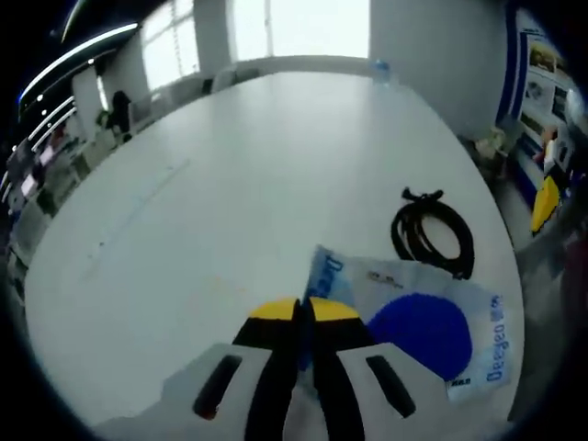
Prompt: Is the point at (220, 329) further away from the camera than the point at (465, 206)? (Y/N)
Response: N.

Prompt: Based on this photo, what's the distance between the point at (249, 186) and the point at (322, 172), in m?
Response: 0.102 m.

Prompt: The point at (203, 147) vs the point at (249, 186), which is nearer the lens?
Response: The point at (249, 186).

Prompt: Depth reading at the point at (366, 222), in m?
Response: 0.202 m.

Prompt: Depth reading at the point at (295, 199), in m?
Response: 0.230 m.

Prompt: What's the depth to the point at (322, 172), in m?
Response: 0.267 m.

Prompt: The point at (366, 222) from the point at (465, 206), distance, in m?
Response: 0.175 m.

